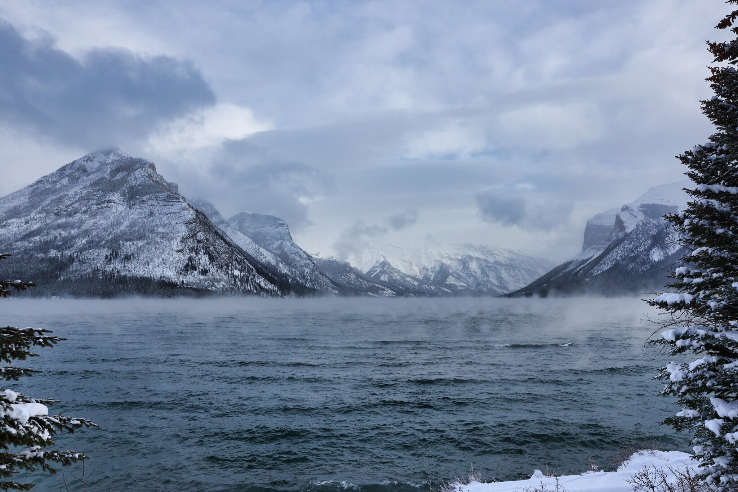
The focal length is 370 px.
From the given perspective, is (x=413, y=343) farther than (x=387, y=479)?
Yes

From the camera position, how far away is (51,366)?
49062 mm

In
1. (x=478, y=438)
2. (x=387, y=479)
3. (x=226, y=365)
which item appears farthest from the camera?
(x=226, y=365)

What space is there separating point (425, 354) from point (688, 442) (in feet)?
119

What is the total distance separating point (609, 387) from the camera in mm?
38594

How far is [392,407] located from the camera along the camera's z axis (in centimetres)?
3250

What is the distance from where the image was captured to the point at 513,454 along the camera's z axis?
930 inches

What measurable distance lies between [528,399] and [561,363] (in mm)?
20478

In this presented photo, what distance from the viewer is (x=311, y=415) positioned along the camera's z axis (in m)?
30.8

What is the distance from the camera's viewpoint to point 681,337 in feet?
39.2

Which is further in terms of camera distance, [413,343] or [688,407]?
[413,343]

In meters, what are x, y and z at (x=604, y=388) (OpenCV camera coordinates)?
(24.10, 14.62, 38.09)

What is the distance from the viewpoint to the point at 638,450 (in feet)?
75.5

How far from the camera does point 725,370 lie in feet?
36.5

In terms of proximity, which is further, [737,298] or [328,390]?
[328,390]

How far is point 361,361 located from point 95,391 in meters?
30.9

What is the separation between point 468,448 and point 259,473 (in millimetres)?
13239

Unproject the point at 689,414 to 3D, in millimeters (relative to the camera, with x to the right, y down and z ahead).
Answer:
(10615, 5561, 12312)

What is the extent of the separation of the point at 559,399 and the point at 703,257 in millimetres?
27200

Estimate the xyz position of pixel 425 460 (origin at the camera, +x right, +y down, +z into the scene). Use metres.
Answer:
(3.48, 13.24, 23.00)

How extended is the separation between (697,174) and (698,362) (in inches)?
275

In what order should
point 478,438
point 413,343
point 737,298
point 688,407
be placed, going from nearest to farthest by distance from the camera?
point 737,298, point 688,407, point 478,438, point 413,343

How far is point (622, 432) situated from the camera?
2712 cm
